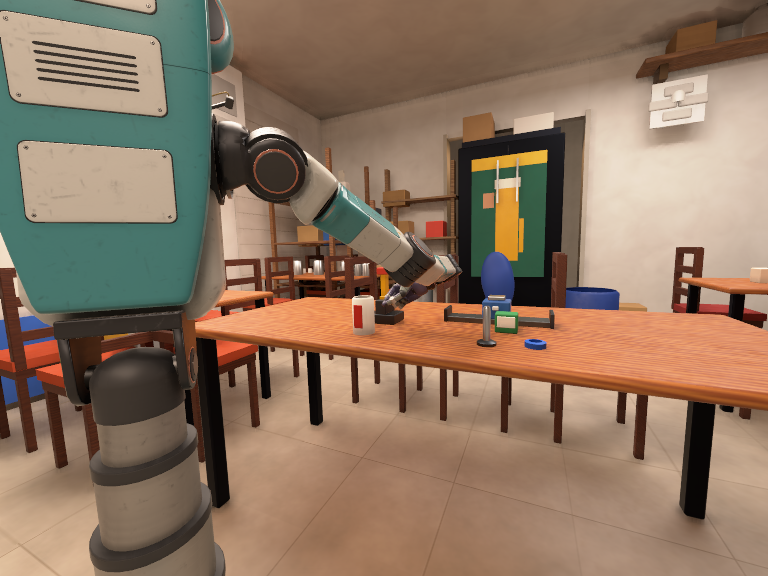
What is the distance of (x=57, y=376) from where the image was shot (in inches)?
56.24

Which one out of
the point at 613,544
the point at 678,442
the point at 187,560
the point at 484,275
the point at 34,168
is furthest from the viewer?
the point at 484,275

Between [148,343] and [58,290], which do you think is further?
[148,343]

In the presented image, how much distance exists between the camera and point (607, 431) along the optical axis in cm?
175.8

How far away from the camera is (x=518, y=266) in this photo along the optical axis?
3.928 m

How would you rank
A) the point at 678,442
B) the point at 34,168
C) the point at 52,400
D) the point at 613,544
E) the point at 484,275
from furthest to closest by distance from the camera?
1. the point at 484,275
2. the point at 678,442
3. the point at 52,400
4. the point at 613,544
5. the point at 34,168

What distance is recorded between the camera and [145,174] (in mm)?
390

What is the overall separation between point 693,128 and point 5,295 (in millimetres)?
5797

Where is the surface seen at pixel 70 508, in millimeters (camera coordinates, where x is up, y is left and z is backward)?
(-899, 1279, -1316)

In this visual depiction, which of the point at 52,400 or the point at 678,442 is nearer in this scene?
the point at 52,400

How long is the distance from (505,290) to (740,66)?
10.657 ft

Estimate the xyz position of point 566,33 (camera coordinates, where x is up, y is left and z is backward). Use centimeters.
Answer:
(261.8, -187.7, -331.9)

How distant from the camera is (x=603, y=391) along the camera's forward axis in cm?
223.9

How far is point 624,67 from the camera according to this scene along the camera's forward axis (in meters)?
3.648

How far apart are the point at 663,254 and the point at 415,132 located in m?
3.479

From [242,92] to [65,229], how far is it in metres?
4.092

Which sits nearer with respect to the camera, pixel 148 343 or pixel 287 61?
pixel 148 343

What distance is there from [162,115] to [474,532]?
145.2 centimetres

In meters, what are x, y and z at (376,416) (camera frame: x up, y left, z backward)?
(-0.790, 0.046, -1.983)

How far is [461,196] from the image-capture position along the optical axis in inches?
163.43

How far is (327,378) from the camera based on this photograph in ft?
8.534

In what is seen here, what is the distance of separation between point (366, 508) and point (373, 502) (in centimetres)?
4.0

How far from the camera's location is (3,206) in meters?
0.349
